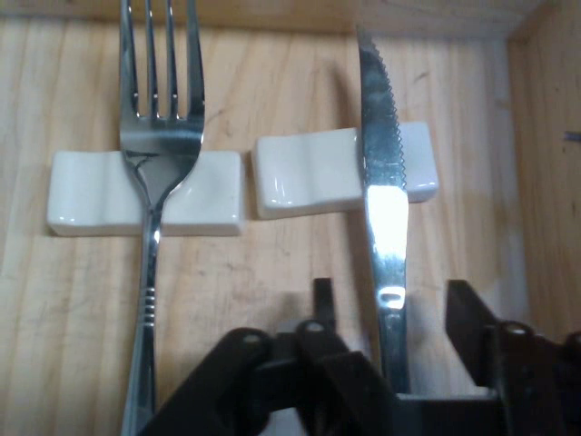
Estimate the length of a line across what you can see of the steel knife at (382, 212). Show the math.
True size ≈ 1.8 cm
Opposite edges: (365, 214), (408, 211)
Size in the image = √((408 − 365)² + (214 − 211)²) = 43 px
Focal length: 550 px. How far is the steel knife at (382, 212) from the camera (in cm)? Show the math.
Depth = focal length × true size / size in the image = 550 × 1.8 / 43 = 23.0 cm
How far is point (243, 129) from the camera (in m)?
0.25
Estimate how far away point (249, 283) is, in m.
0.23
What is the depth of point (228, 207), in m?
0.22
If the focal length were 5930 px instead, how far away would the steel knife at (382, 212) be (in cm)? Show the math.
Depth = focal length × true size / size in the image = 5930 × 1.8 / 43 = 248.2 cm
